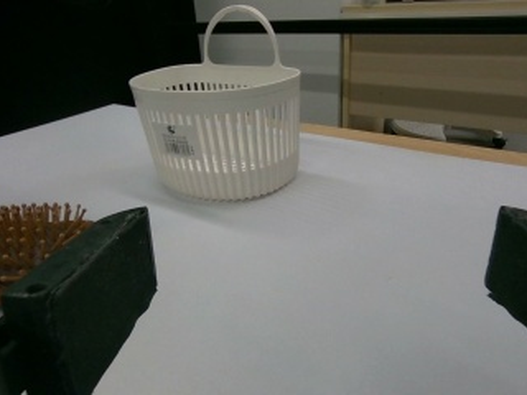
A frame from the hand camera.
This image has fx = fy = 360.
Suppose the arm on whichever side of the frame is closer handles the hairbrush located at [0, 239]. Is that the left-side arm? Answer in JSON. -> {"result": "yes"}
Would you be wrong to say the hairbrush is in neither the centre nor the left of the picture? Answer in JSON. -> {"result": "yes"}
